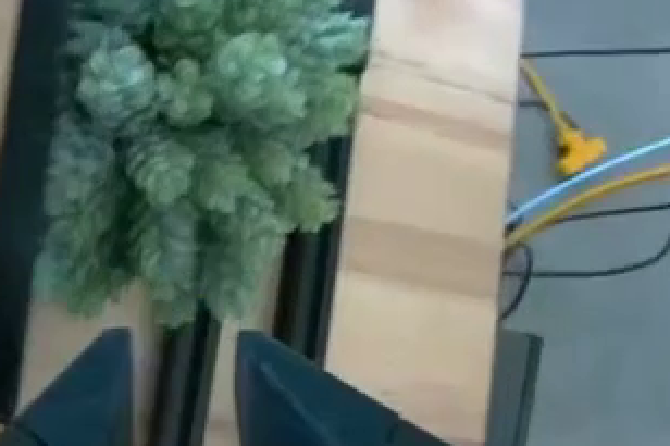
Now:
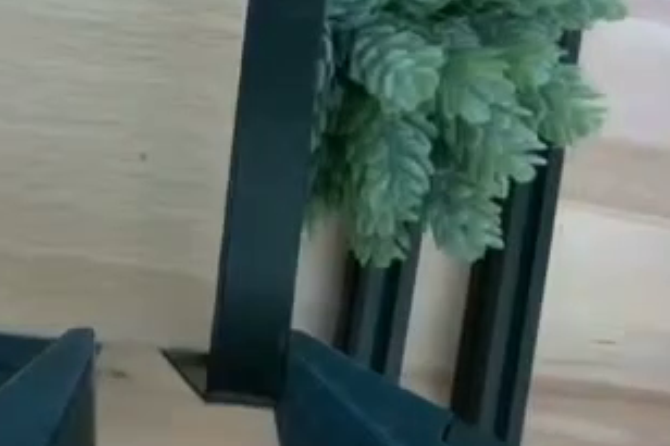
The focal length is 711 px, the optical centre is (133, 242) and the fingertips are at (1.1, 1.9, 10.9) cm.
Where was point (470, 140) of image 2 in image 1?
[227, 224]
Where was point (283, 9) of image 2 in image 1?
[28, 132]
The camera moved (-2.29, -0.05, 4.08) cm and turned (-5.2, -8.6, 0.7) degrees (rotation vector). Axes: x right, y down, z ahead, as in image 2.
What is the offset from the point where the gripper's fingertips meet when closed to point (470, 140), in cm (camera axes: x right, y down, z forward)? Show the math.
Match in image 1: (227, 224)
Lens distortion: small
Corrected for the turn = (227, 224) rotated by (5.2, 8.6, -0.7) degrees = (339, 155)
Shift in x = 339 − 470 = -131 px
Pixels from centre = 339 − 133 = 206 px
Depth = (focal length × move right − pixels from centre × move ahead) ÷ shift = (711 × (-2.29) − 206 × 4.08) ÷ (-131) = (-1628.19 − 840.48) ÷ (-131) = -2468.67 ÷ (-131) = 18.8 cm
Right of the camera = (x − centre x) × depth ÷ focal length = (470 − 133) × 18.8 ÷ 711 = 8.9 cm
Down from the camera = (y − centre y) × depth ÷ focal length = (140 − 242) × 18.8 ÷ 711 = -2.7 cm
From the fingertips = (right, down, depth) − fingertips = (8.9, -2.7, 18.8) − (1.1, 1.9, 10.9) = (7.8, -4.6, 7.9) cm
Between the fingers? no
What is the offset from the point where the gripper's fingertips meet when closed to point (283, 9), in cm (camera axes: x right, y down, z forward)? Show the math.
Match in image 1: (28, 132)
Lens distortion: small
Corrected for the turn = (28, 132) rotated by (5.2, 8.6, -0.7) degrees = (133, 67)
Shift in x = 133 − 283 = -150 px
Pixels from centre = 133 − 133 = 0 px
Depth = (focal length × move right − pixels from centre × move ahead) ÷ shift = (711 × (-2.29) − 0 × 4.08) ÷ (-150) = (-1628.19 − 0) ÷ (-150) = -1628.19 ÷ (-150) = 10.9 cm
Right of the camera = (x − centre x) × depth ÷ focal length = (283 − 133) × 10.9 ÷ 711 = 2.3 cm
Down from the camera = (y − centre y) × depth ÷ focal length = (9 − 242) × 10.9 ÷ 711 = -3.6 cm
From the fingertips = (right, down, depth) − fingertips = (2.3, -3.6, 10.9) − (1.1, 1.9, 10.9) = (1.2, -5.5, 0.0) cm
Between the fingers? no
